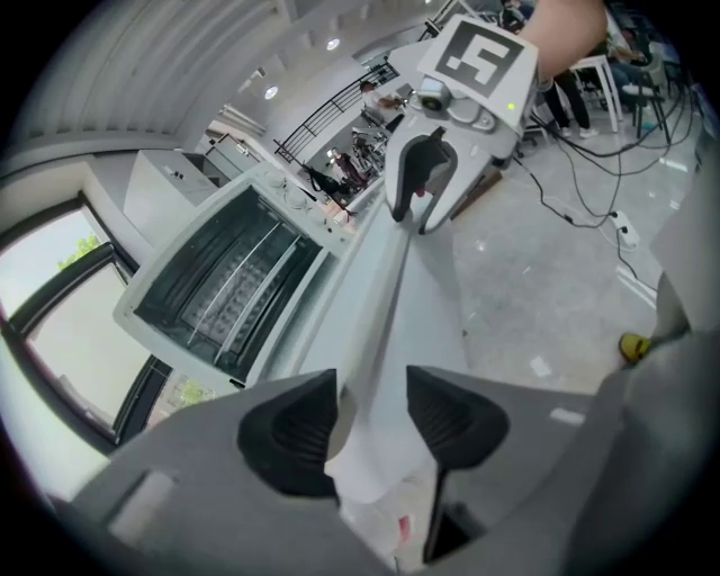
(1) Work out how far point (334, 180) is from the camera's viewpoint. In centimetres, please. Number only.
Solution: 201.1
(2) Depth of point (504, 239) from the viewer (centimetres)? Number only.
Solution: 85.5
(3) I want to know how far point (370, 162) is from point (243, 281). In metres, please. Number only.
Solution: 5.237
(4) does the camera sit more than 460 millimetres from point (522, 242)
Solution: Yes
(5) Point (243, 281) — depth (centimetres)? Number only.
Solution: 42.1
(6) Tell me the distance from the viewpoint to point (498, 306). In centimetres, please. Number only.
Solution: 68.6
